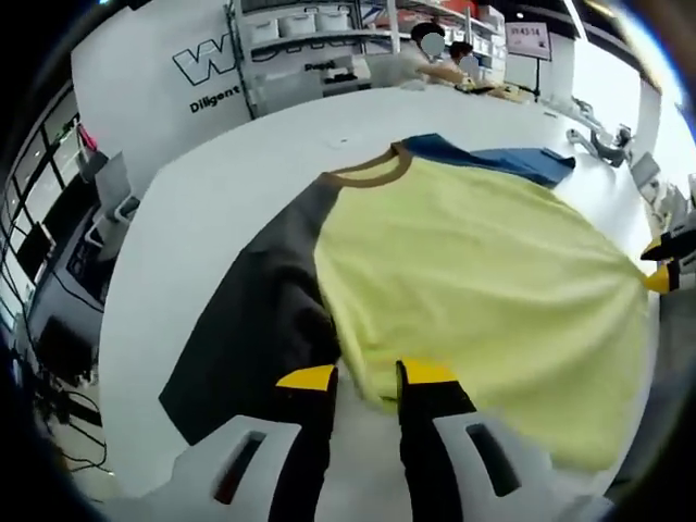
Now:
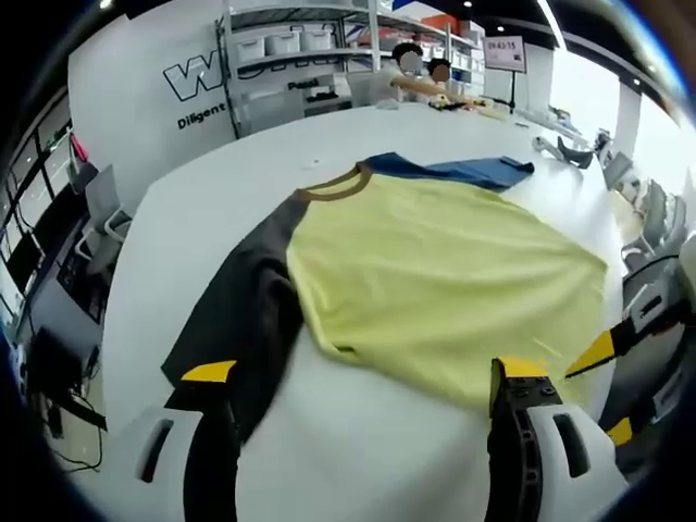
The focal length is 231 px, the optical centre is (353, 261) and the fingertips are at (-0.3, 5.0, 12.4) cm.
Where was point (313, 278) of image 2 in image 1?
[351, 292]
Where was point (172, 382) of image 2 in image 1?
[171, 418]
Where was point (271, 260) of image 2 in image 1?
[295, 264]
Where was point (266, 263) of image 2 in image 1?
[289, 268]
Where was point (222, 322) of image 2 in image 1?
[232, 344]
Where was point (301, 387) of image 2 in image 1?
[344, 442]
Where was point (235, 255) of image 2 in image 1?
[248, 254]
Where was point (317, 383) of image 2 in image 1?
[359, 439]
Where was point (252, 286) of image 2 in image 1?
[271, 299]
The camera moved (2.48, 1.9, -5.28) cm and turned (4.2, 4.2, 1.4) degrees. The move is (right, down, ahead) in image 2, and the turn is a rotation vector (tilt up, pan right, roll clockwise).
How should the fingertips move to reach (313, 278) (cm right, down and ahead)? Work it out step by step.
In image 1: (351, 292)
Lens distortion: small
Without the rotation = (351, 292) rotated by (-4.2, -4.2, -1.4) degrees = (335, 310)
Disparity in y = 310 - 278 = 32 px
Pixels from centre = 310 - 261 = 49 px
Depth = (focal length × move down - pixels from centre × move ahead) / disparity = (231 × 1.9 - 49 × (-5.28)) / 32 = (438.9 - (-258.72)) / 32 = 697.62 / 32 = 21.8 cm
Right of the camera = (x - centre x) × depth / focal length = (313 - 353) × 21.8 / 231 = -3.8 cm
Down from the camera = (y - centre y) × depth / focal length = (278 - 261) × 21.8 / 231 = 1.6 cm
From the fingertips = (right, down, depth) - fingertips = (-3.8, 1.6, 21.8) - (-0.3, 5.0, 12.4) = (-3.5, -3.4, 9.4) cm
Between the fingers? no
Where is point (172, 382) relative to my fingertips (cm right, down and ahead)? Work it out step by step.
In image 1: (171, 418)
Lens distortion: too large to triangulate
Estimated depth ≈ 13.8 cm
Right of the camera ≈ -16.3 cm
Down from the camera ≈ 10.9 cm
From the fingertips = (right, down, depth) - fingertips = (-16.3, 10.9, 13.8) - (-0.3, 5.0, 12.4) = (-16.0, 5.9, 1.4) cm
Between the fingers? no
